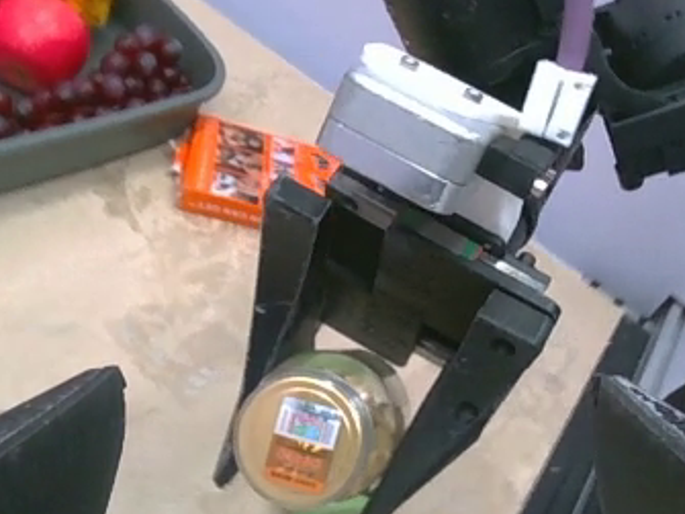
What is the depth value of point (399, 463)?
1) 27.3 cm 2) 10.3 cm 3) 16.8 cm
1
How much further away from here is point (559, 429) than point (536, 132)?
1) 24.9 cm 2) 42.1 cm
2
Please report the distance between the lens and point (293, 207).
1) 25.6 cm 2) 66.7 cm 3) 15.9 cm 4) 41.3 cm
1
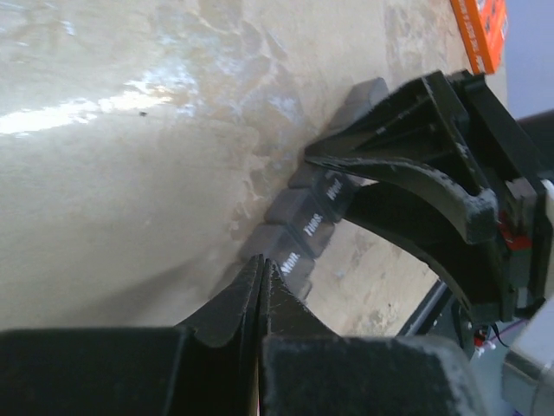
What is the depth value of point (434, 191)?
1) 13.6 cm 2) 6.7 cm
1
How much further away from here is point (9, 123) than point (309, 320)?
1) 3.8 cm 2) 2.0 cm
1
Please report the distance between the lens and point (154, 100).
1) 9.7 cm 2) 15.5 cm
2
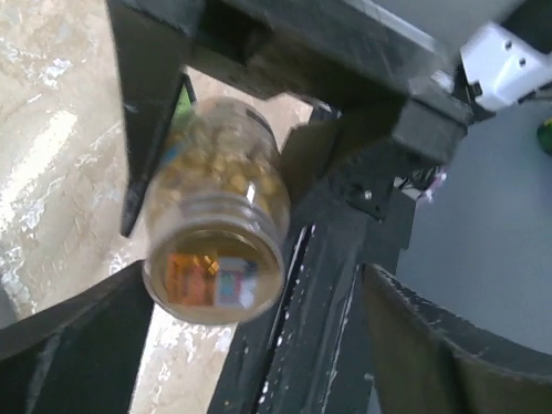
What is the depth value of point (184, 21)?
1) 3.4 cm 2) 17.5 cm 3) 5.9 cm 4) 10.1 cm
4
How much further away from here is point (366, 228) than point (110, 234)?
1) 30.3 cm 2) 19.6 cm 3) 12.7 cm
3
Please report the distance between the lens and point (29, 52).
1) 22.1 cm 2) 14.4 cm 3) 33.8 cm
3
